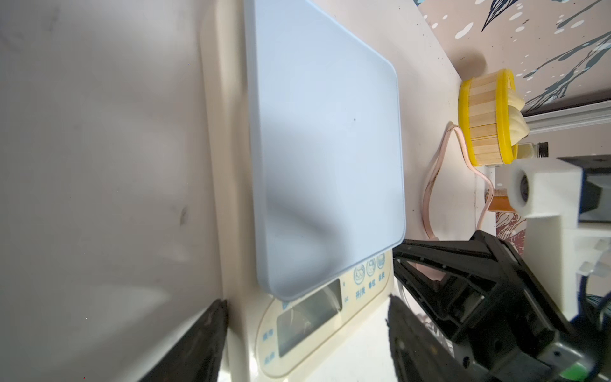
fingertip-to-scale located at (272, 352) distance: 0.9 inches
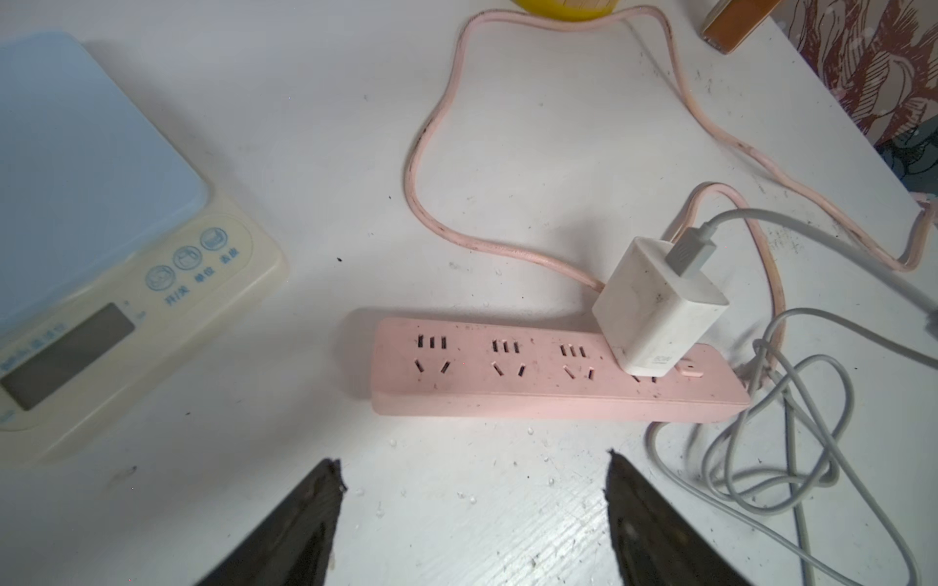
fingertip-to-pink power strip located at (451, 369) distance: 3.0 inches
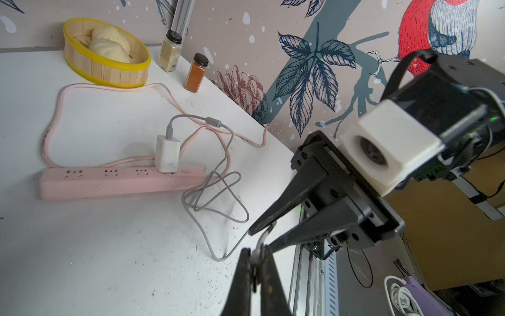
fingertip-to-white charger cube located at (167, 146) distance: 10.6 inches
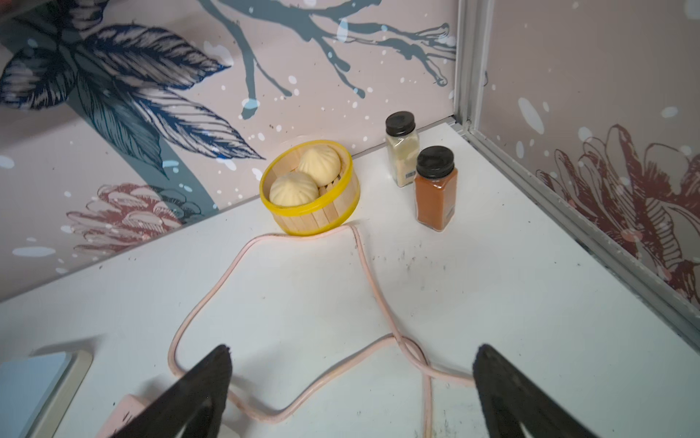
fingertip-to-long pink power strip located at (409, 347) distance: 8.0 inches
